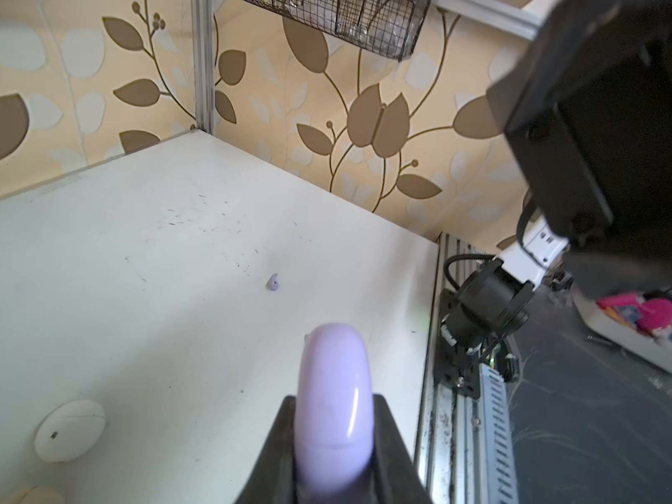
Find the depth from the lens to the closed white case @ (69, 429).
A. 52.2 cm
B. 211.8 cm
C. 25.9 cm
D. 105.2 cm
C.
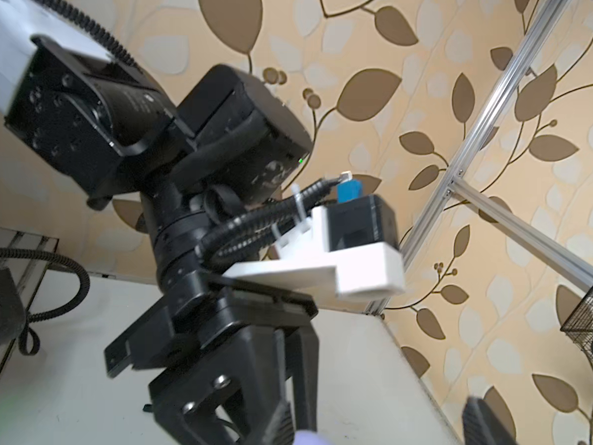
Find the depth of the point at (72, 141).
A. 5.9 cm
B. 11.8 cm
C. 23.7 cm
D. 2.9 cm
C.
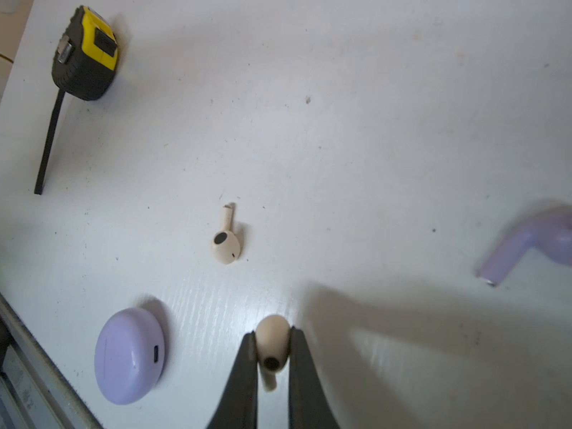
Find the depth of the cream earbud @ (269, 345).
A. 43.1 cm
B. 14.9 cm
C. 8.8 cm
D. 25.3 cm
C.
